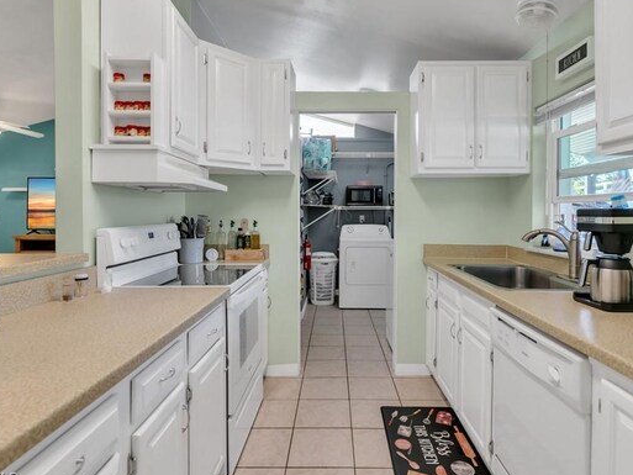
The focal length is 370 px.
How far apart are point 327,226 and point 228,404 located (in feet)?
13.5

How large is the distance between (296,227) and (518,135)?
172cm

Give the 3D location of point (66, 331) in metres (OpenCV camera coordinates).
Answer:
(-0.70, 0.26, 1.07)

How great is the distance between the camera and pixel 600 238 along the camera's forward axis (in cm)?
134

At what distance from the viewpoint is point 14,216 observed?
5101mm

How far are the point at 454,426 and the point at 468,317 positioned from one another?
711 millimetres

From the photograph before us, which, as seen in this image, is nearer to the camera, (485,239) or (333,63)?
(485,239)

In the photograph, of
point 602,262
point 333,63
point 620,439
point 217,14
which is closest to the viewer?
point 620,439

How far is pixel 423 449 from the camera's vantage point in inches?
77.4

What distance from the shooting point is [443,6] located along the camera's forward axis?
2.25 m

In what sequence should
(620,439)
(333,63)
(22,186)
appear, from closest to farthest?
1. (620,439)
2. (333,63)
3. (22,186)

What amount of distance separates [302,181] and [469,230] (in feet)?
9.33

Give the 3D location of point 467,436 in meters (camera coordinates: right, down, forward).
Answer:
(0.86, 1.12, 2.09)

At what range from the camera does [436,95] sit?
8.30 ft

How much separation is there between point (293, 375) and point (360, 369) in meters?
0.55

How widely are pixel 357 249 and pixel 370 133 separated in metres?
2.17

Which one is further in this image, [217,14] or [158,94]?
[217,14]

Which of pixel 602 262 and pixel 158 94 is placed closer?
pixel 602 262

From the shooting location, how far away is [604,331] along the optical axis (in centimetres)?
105

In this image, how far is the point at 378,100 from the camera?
2.83 metres

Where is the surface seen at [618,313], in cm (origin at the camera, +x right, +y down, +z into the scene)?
(103, 26, 123)

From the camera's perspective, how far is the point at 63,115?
5.35 ft

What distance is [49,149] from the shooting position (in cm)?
522
